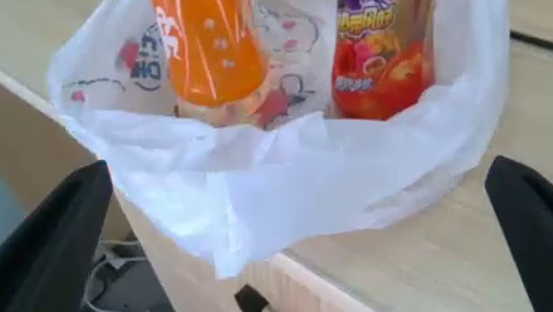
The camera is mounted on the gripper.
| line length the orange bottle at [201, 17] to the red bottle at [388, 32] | 4 inches |
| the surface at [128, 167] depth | 9 inches |
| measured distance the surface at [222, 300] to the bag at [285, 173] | 10 inches |
